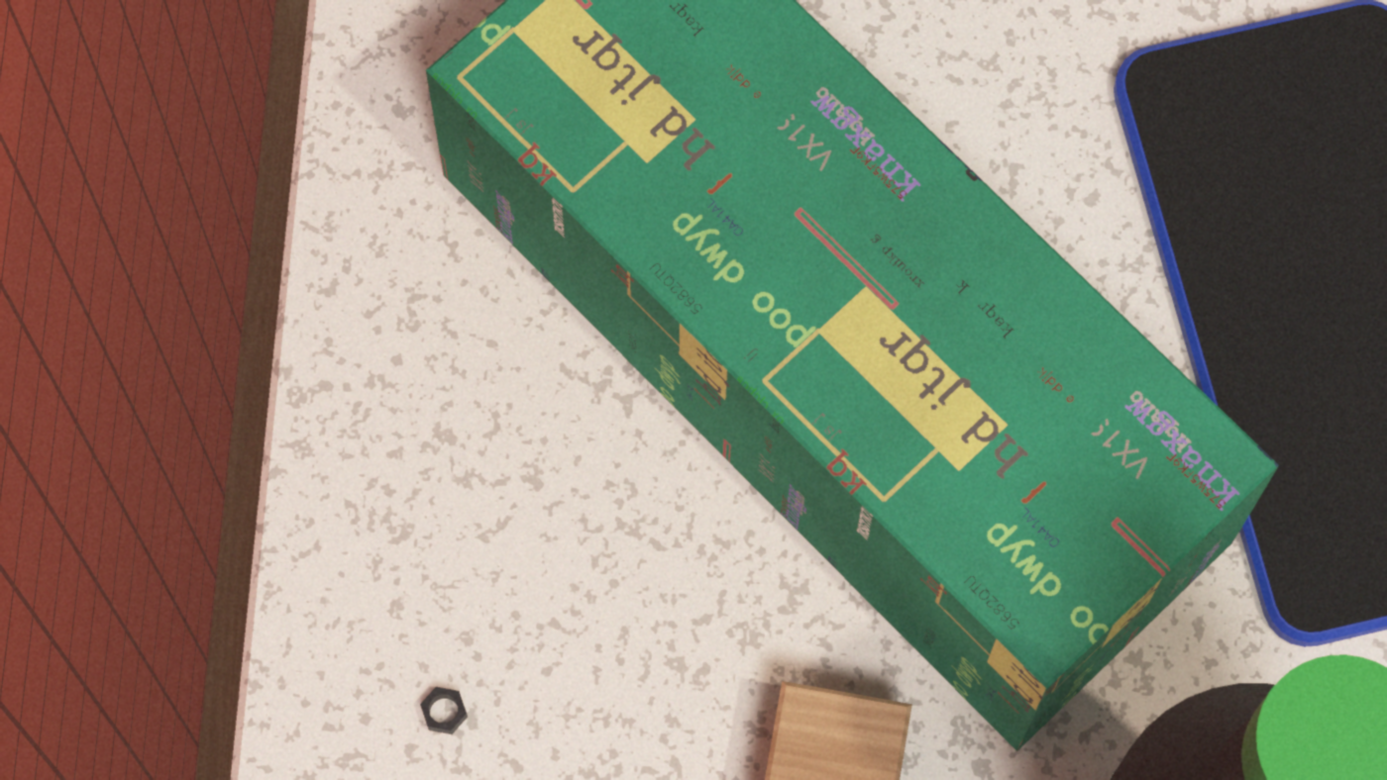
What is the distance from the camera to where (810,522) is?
33.85 inches

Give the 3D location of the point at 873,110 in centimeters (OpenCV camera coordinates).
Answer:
(4.0, -6.3, 83.3)

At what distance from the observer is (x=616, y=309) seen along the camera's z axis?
2.818ft

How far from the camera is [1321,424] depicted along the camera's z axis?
879 millimetres

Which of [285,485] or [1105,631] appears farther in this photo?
[285,485]

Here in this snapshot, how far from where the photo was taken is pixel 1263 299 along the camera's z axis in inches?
34.95

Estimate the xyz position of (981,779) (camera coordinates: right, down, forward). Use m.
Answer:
(0.067, 0.090, 0.863)

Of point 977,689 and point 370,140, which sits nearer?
point 977,689

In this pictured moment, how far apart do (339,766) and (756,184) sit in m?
0.17

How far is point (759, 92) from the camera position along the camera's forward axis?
834 millimetres

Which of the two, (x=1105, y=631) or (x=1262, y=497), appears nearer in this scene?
(x=1105, y=631)

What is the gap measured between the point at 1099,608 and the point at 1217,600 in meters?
0.08

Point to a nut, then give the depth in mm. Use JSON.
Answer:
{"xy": [436, 697], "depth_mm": 863}

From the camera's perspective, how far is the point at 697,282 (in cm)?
82.1

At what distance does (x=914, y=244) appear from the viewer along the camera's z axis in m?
0.82

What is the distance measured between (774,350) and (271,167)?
106.0cm

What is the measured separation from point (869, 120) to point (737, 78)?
3.1 cm

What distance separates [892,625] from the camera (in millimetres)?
871
